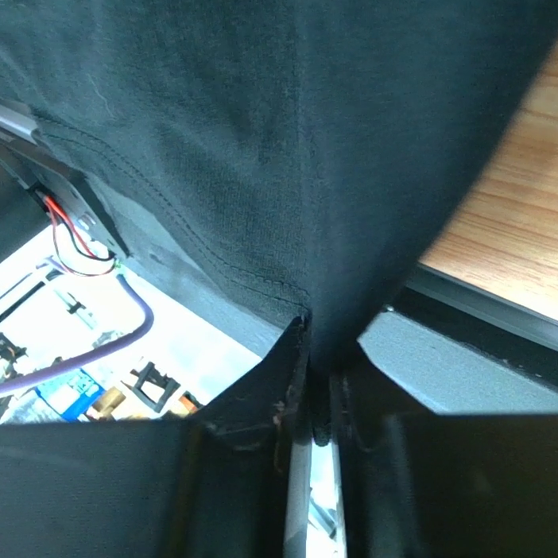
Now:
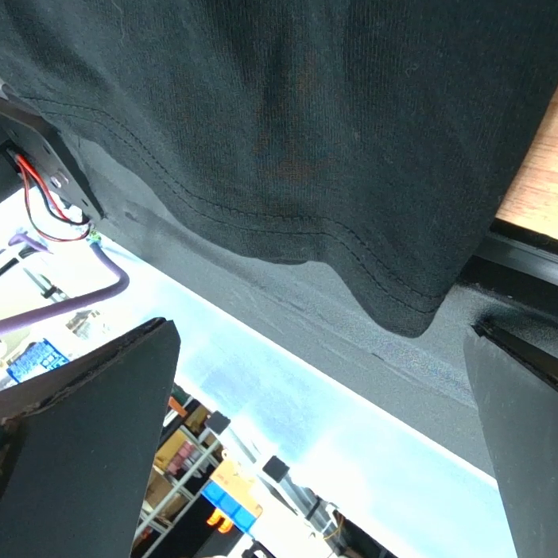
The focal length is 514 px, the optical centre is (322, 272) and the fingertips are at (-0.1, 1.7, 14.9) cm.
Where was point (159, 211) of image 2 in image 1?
[184, 257]
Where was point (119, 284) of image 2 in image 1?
[145, 326]
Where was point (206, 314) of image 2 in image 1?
[231, 349]
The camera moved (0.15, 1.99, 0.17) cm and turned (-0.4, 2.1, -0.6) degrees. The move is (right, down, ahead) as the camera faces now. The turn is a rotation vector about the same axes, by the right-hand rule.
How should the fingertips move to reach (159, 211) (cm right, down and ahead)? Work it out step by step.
Match in image 1: (184, 257)
Lens distortion: small
Without the rotation = (184, 257) rotated by (0.4, -2.1, 0.6) degrees = (164, 252)
Parallax in y = 252 - 211 = 41 px
Pixels from centre = 252 - 272 = -20 px
Depth = (focal length · move down - pixels from centre · move ahead) / parallax = (514 · 1.99 - (-20) · 0.17) / 41 = (1022.86 - (-3.4)) / 41 = 1026.26 / 41 = 25.0 cm
Right of the camera = (x - centre x) · depth / focal length = (159 - 322) · 25.0 / 514 = -7.9 cm
Down from the camera = (y - centre y) · depth / focal length = (211 - 272) · 25.0 / 514 = -3.0 cm
Offset = (right, down, depth) - fingertips = (-7.9, -3.0, 25.0) - (-0.1, 1.7, 14.9) = (-7.8, -4.7, 10.1) cm
Between the fingers? no
